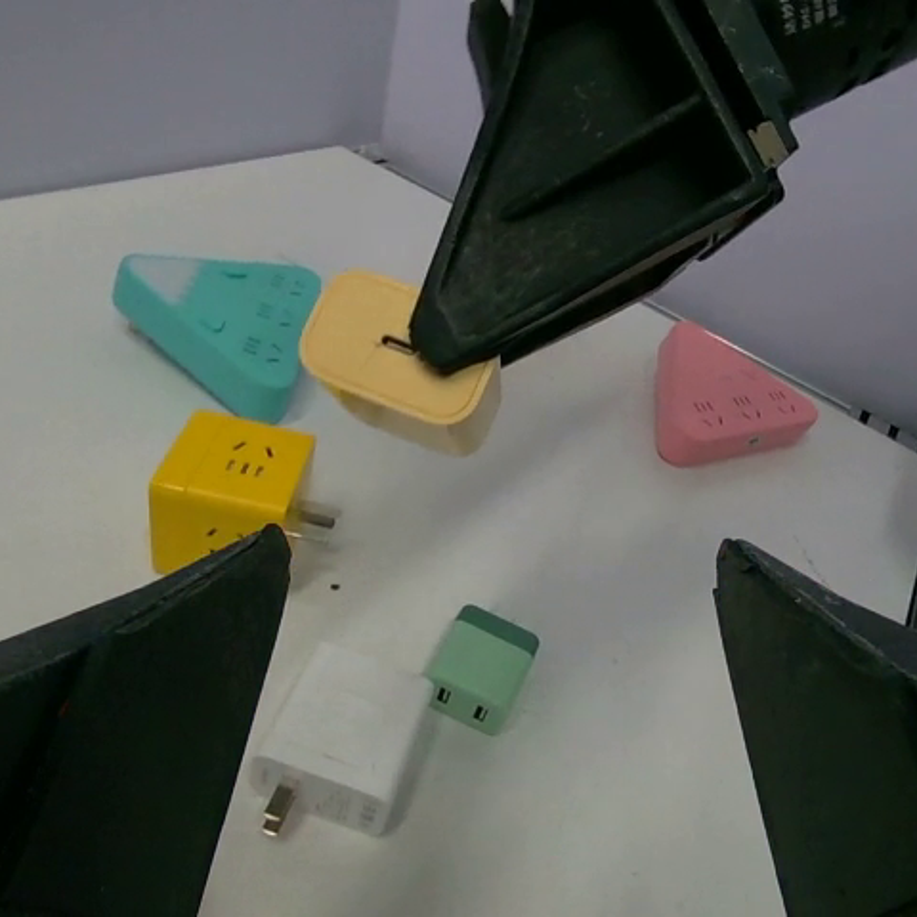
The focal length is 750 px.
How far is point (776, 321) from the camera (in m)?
0.750
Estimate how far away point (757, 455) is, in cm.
57.5
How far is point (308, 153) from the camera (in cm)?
78.3
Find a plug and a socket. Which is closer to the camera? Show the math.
Plug: at (333, 759), depth: about 27.6 cm
Socket: at (719, 405), depth: about 54.5 cm
Depths: 27.6 < 54.5
Closer to the camera: plug
